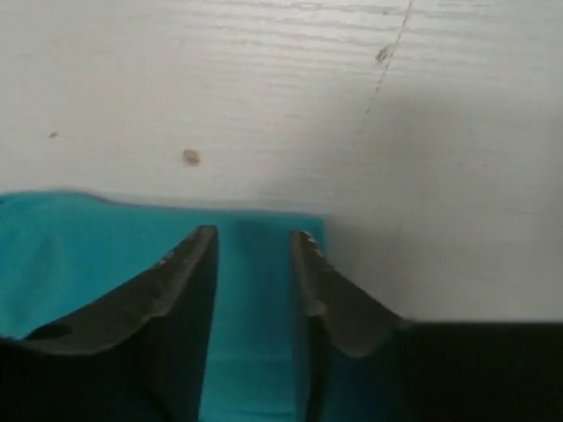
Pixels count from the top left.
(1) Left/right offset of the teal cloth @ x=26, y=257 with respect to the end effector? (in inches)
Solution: 3.5 inches left
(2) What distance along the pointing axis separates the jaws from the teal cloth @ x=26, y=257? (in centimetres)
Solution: ~2.1 centimetres
